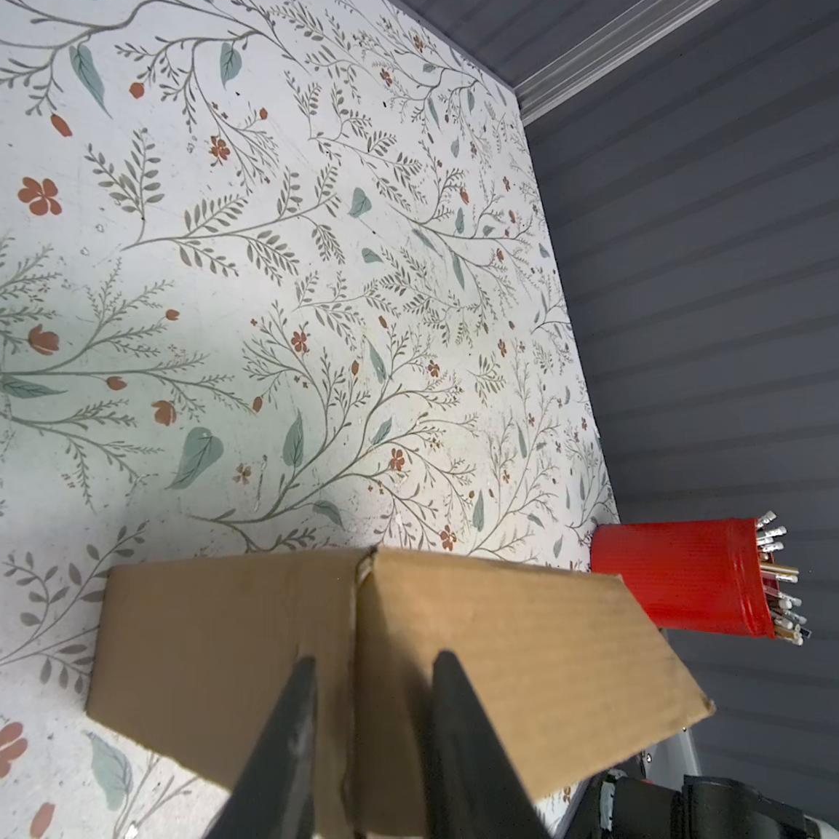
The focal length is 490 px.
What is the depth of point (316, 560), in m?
0.12
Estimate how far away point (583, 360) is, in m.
0.73
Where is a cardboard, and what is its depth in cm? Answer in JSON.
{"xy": [583, 685], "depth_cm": 13.6}
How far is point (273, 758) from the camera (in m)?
0.07
